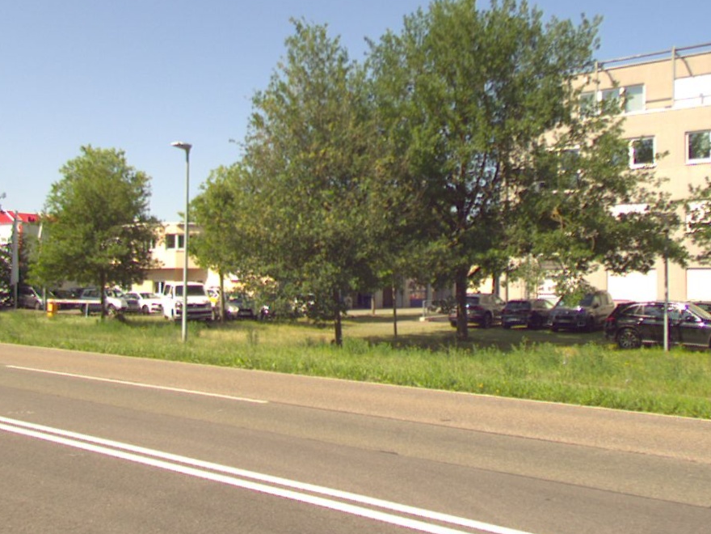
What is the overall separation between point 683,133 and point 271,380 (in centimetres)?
3313

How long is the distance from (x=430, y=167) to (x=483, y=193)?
432 centimetres

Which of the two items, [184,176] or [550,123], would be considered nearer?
[184,176]

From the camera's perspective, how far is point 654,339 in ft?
89.6

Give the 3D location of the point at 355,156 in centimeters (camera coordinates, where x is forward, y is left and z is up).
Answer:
(2558, 4, 340)

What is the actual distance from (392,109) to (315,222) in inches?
336

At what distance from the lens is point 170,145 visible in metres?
21.3

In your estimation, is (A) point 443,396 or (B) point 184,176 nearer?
(A) point 443,396

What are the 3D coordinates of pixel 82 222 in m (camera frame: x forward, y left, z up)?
(31.72, 11.05, 1.75)

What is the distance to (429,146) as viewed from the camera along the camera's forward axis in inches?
1003

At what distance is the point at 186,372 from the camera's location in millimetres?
13770

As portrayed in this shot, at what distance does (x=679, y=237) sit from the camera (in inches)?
1119

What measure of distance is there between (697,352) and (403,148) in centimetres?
1152

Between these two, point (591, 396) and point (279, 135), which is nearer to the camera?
point (591, 396)

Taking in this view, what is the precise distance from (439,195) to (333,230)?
31.8 feet

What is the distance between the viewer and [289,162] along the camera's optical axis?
26068 mm

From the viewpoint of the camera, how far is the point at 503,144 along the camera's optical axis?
29.1 metres

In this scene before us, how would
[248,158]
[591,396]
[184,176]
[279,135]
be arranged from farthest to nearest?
[248,158] → [279,135] → [184,176] → [591,396]

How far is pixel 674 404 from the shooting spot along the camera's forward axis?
34.3 ft

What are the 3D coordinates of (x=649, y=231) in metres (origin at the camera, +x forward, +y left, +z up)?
(25.95, -9.08, 1.08)

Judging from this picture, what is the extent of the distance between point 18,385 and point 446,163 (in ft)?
58.5

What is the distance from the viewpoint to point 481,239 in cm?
2854

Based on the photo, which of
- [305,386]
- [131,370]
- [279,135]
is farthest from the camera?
[279,135]
